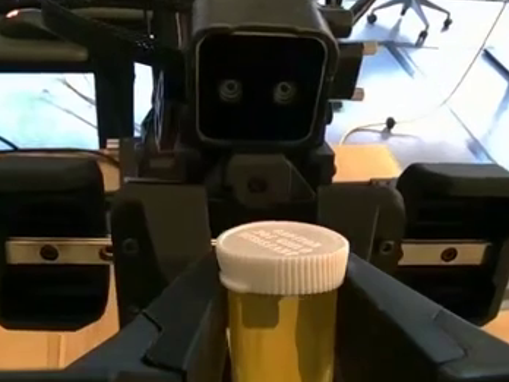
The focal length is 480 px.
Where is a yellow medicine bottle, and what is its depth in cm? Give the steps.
Pixel: (281, 256)
Edges: (228, 336), (334, 336)
Size in pixels = 334 - 228 = 106 px
Physical size ≈ 2.0 cm
Depth = focal length × physical size / size in pixels = 480 × 2.0 / 106 = 9.1 cm
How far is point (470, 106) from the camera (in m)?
2.732
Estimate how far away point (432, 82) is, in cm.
289.4
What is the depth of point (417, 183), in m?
0.161
